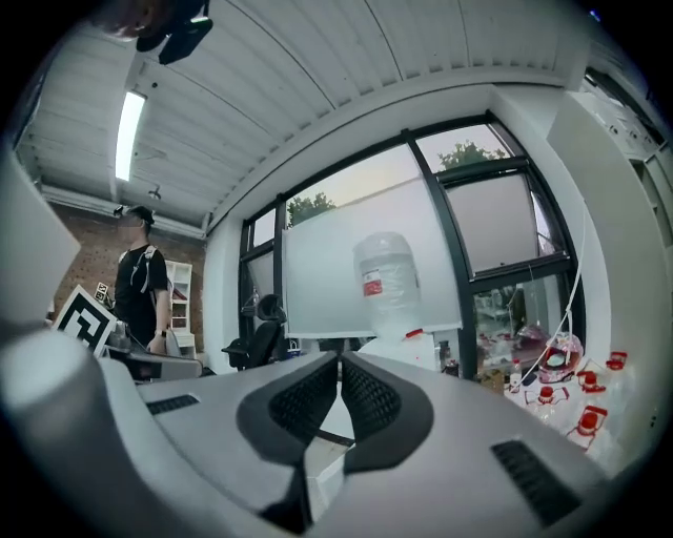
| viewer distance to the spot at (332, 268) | 1.50 meters |
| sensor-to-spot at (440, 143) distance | 1.11 meters |
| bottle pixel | (388, 281) |
